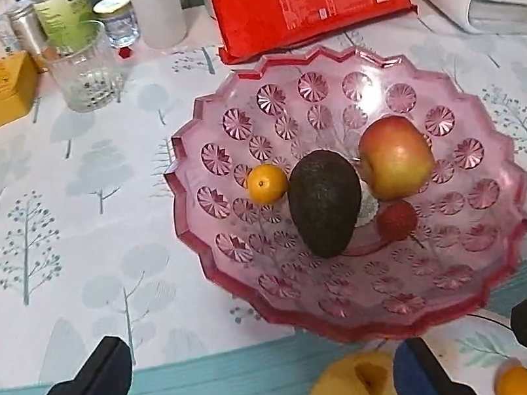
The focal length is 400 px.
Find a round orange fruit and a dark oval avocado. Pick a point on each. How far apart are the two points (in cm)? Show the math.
Round orange fruit: pixel (268, 182), depth: about 30.3 cm
Dark oval avocado: pixel (323, 182), depth: about 28.8 cm
Gap in the image plane: about 4.0 cm
Depth gap = 30.3 - 28.8 = 1.5 cm
Distance = sqrt(gap in the image plane^2 + depth gap^2) = sqrt(4.0^2 + 1.5^2) = 4.3 cm
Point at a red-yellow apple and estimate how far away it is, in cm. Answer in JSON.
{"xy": [396, 155], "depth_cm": 29.2}
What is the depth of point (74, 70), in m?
0.385
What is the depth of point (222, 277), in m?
0.239
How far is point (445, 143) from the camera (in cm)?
32.4
